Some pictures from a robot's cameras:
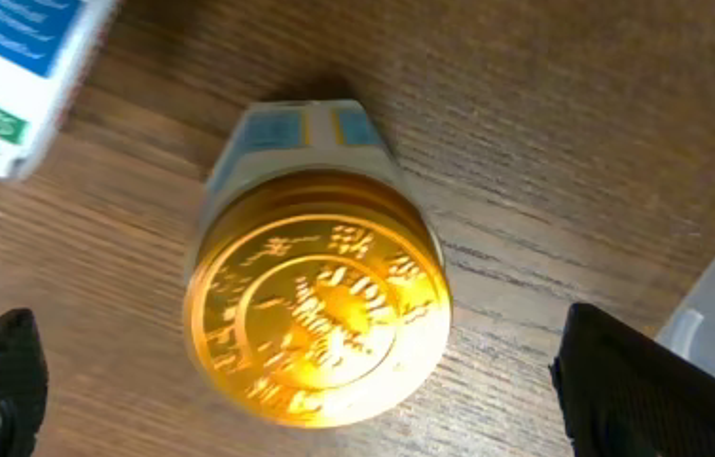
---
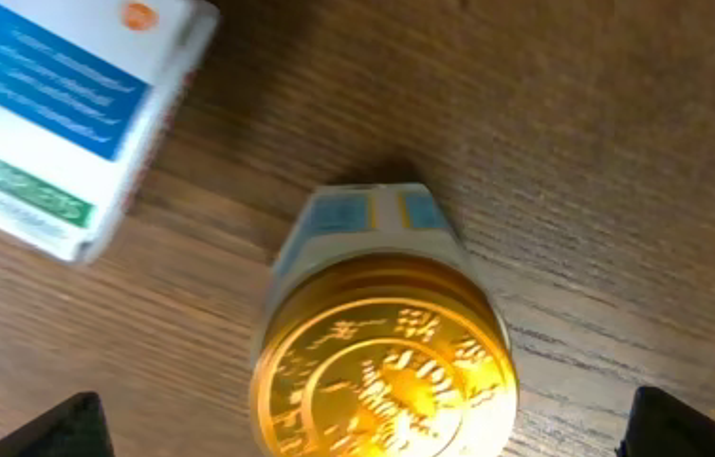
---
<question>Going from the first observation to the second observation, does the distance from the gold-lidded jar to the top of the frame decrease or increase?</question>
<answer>increase</answer>
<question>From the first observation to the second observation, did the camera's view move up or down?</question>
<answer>up</answer>
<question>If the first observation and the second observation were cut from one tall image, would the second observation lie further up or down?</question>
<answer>up</answer>
